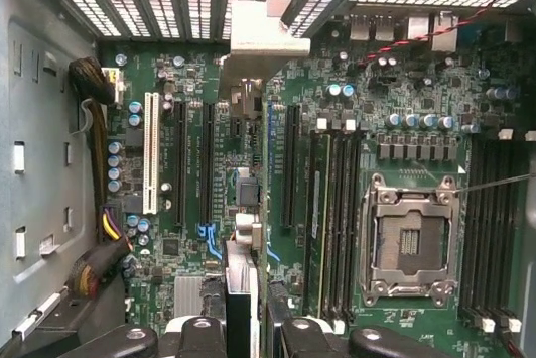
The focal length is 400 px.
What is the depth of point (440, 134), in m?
0.30
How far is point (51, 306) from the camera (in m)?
0.20
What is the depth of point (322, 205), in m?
0.29
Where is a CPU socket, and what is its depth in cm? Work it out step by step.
Location: (408, 224)
Edge pixels: (406, 295), (411, 188)
Size in pixels = √((411 − 406)² + (295 − 188)²) = 107 px
Physical size ≈ 8.2 cm
Depth = focal length × physical size ÷ size in pixels = 400 × 8.2 ÷ 107 = 30.7 cm
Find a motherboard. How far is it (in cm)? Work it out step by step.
Location: (361, 152)
Edge pixels: (109, 153), (519, 205)
Size in pixels = √((519 − 109)² + (205 − 153)²) = 413 px
Physical size ≈ 31.2 cm
Depth = focal length × physical size ÷ size in pixels = 400 × 31.2 ÷ 413 = 30.2 cm
